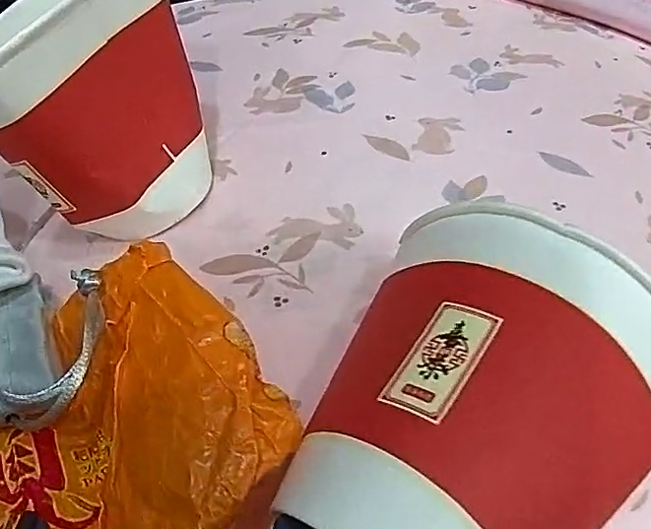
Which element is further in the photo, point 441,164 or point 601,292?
point 441,164

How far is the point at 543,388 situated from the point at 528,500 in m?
0.021

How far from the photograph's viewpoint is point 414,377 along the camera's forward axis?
4.53 inches

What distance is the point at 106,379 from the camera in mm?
134

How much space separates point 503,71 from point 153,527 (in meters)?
0.233

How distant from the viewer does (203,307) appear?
0.437 ft

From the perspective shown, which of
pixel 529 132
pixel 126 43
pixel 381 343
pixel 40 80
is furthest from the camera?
pixel 529 132

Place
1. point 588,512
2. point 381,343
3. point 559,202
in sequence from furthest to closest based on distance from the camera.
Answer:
point 559,202 → point 381,343 → point 588,512

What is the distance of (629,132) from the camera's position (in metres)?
0.226

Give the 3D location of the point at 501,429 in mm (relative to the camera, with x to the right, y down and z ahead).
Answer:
(33, 28, 106)

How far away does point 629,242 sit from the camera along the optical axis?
0.186 m

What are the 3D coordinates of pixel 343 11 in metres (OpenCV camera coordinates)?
(0.016, -0.132, 0.302)

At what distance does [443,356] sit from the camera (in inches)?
4.62

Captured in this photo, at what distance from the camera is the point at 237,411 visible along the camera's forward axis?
0.119m

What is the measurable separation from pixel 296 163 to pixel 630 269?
130mm

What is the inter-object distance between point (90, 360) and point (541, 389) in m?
0.100

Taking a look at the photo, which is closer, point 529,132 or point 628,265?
point 628,265

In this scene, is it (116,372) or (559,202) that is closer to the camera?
(116,372)

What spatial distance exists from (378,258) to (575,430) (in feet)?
0.301

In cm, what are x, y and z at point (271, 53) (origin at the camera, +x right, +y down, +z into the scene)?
(-2.1, -10.0, 27.8)

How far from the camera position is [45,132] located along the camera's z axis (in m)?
0.159

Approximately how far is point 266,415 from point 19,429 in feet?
0.212

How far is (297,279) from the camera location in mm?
184
